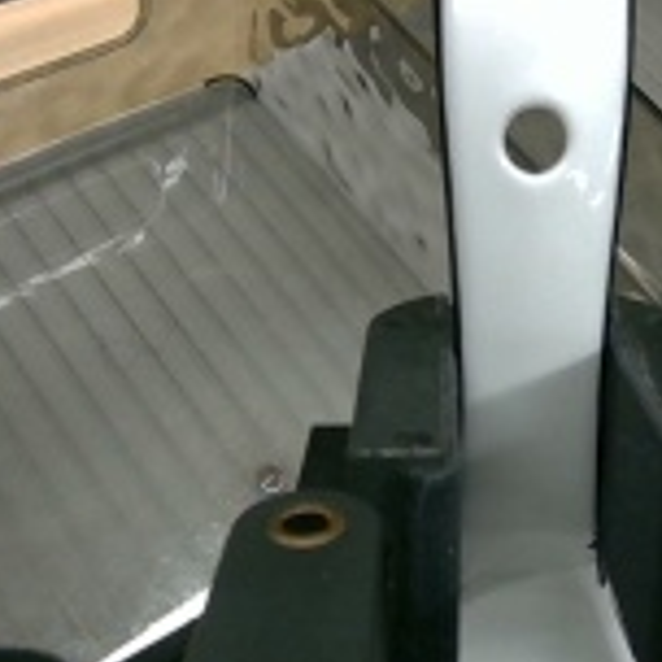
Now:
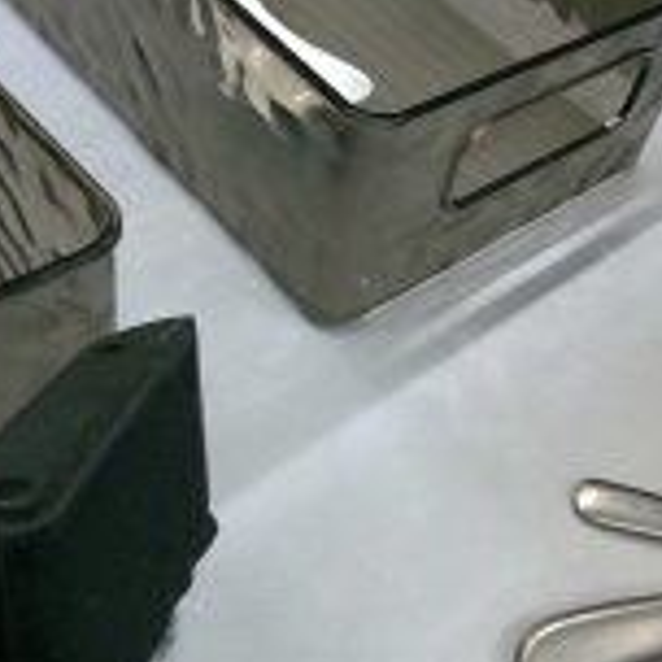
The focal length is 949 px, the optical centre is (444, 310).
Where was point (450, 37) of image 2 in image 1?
hidden
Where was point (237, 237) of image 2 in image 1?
out of view
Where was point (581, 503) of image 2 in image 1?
out of view
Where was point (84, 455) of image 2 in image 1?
on the gripper
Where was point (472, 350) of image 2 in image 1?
out of view
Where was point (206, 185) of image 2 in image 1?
out of view
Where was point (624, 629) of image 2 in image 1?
out of view
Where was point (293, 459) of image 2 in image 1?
out of view
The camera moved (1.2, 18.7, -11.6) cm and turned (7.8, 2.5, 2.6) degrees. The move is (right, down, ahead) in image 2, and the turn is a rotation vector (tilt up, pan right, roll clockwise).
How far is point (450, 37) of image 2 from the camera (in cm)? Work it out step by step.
Match in image 1: hidden, so can't triangulate
Depth: about 36.9 cm
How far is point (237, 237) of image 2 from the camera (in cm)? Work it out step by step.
Match in image 1: out of view, so can't triangulate
Depth: about 27.7 cm
